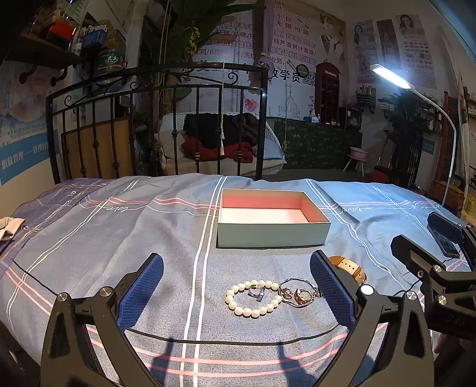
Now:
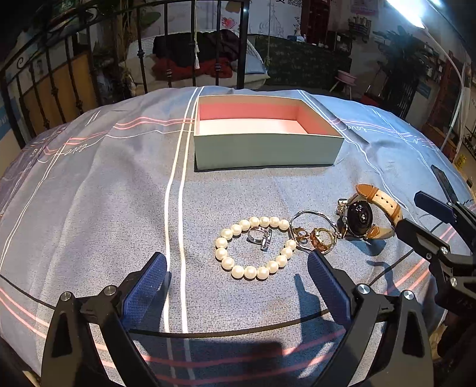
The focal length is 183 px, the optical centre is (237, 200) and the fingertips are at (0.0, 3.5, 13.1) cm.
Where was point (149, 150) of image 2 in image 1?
[182, 226]
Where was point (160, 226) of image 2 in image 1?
[189, 279]
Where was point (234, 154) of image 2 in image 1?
[246, 238]
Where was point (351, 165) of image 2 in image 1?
[338, 244]
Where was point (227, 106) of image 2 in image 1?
[244, 198]
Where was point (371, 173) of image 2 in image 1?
[354, 247]
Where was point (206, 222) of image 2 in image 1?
[221, 280]
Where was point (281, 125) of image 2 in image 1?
[286, 214]
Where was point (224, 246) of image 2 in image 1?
[231, 295]
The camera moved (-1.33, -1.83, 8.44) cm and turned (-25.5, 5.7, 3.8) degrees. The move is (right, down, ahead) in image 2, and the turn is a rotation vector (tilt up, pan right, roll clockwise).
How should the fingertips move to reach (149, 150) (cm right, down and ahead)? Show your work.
In image 1: (182, 226)
Lens distortion: too large to triangulate
Depth by eye: about 23.1 cm
Right of the camera: about -12.5 cm
Down from the camera: about -7.2 cm
Offset = (right, down, depth) - fingertips = (-12.5, -7.2, 23.1) - (0.0, 3.5, 13.1) = (-12.5, -10.7, 10.0) cm
If I closed now, would that point be between the fingertips? no
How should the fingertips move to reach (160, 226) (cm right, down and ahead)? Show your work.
In image 1: (189, 279)
Lens distortion: too large to triangulate
Depth by eye: about 15.6 cm
Right of the camera: about -7.1 cm
Down from the camera: about 2.4 cm
Offset = (right, down, depth) - fingertips = (-7.1, 2.4, 15.6) - (0.0, 3.5, 13.1) = (-7.1, -1.1, 2.5) cm
If I closed now, would that point be between the fingertips? no
